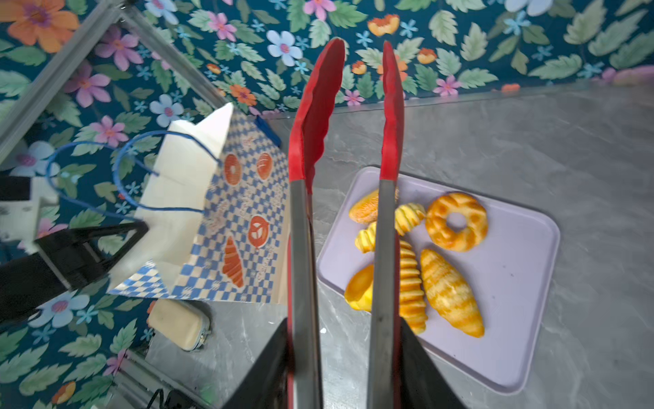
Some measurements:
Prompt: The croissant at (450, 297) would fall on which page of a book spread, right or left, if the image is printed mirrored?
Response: left

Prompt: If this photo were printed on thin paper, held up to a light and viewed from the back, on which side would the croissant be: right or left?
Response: left

